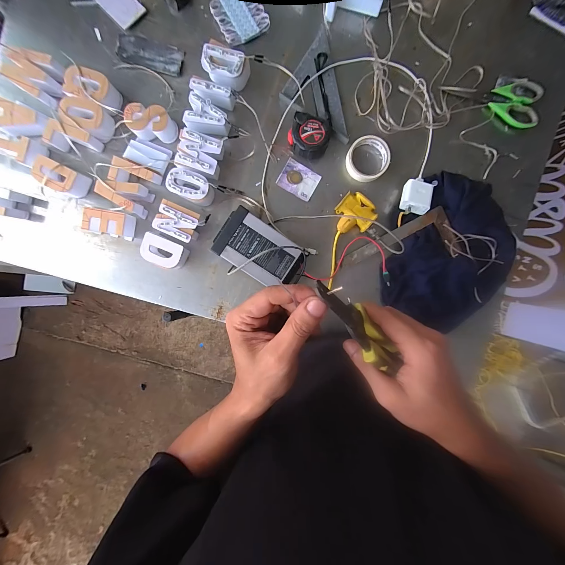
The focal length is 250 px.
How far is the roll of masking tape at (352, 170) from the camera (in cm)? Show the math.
Edges: (367, 135), (367, 182)
Physical size parallel to the image plane ≈ 10.3 cm
Size in the image = 182 − 135 = 47 px
Depth = focal length × physical size / size in the image = 250 × 10.3 / 47 = 54.8 cm
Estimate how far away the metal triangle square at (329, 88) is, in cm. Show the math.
Edges: (321, 26), (345, 144)
Physical size parallel to the image plane ≈ 25.8 cm
Size in the image = √((345 − 321)² + (144 − 26)²) = 120 px
Depth = focal length × physical size / size in the image = 250 × 25.8 / 120 = 53.8 cm
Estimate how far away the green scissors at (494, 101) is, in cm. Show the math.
Edges: (441, 90), (542, 90)
Physical size parallel to the image plane ≈ 22.1 cm
Size in the image = 542 − 441 = 101 px
Depth = focal length × physical size / size in the image = 250 × 22.1 / 101 = 54.7 cm
